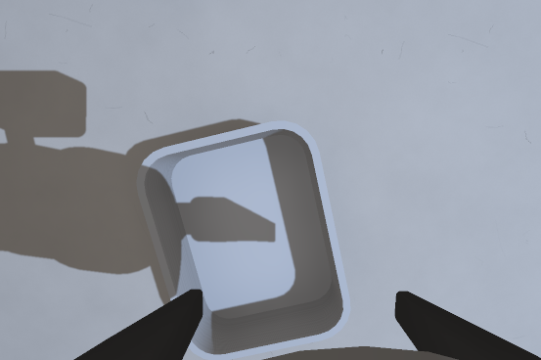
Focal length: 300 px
| finger-to-spot at (360,80) gap | 6.2 inches |
| the tray at pixel (247,238) camera range | 8.8 inches |
| the tray at pixel (247,238) horizontal side vs hand | left |
| the spot at (500,26) left/right from fingers | right: 5.6 inches |
| fingers to the spot at (70,13) forward along the gripper's axis | 3.8 inches |
